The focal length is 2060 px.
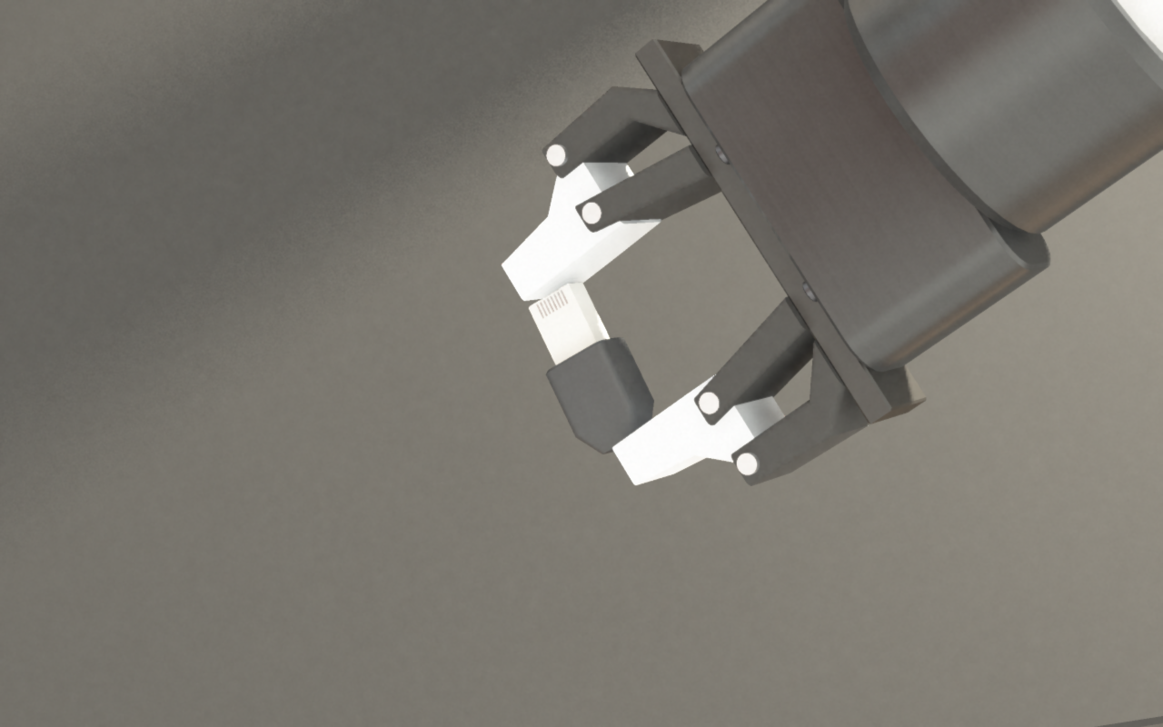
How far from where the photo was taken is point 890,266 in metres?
0.406

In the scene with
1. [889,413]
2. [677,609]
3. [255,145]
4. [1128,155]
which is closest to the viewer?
[1128,155]

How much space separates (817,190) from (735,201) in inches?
0.78

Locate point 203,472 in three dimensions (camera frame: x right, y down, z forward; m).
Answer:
(-0.117, 0.033, 0.633)

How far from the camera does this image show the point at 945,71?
37.9 cm

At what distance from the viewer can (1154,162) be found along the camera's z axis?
0.664 meters

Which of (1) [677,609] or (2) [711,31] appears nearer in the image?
(1) [677,609]

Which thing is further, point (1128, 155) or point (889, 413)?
point (889, 413)

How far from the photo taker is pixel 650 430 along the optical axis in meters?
0.439

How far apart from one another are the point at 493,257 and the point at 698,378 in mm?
76

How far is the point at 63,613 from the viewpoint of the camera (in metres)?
0.621

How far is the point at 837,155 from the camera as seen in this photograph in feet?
1.342

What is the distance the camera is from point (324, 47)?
674mm

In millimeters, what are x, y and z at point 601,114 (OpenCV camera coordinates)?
(4, -53, 436)

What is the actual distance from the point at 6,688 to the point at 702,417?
0.923ft

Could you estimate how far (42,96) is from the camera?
26.34 inches

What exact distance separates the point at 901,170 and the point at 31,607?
33.5 cm

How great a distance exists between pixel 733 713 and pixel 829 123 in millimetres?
254

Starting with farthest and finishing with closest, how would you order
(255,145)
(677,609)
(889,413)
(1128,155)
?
(255,145) > (677,609) > (889,413) > (1128,155)

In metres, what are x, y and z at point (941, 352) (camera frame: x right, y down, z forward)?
(0.113, -0.004, 0.645)

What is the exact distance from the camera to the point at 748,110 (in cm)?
41.7

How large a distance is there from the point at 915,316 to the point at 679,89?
0.070m

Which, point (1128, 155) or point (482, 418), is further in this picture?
point (482, 418)
